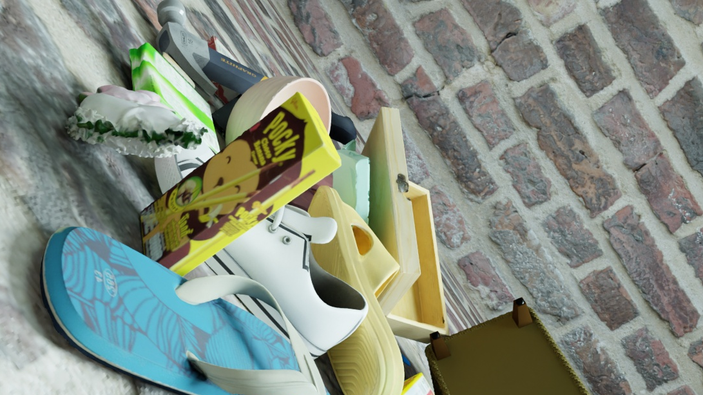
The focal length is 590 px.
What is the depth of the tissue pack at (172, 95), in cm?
58.9
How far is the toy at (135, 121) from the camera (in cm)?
44.7
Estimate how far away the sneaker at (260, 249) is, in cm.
52.0
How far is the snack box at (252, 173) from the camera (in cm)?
40.4
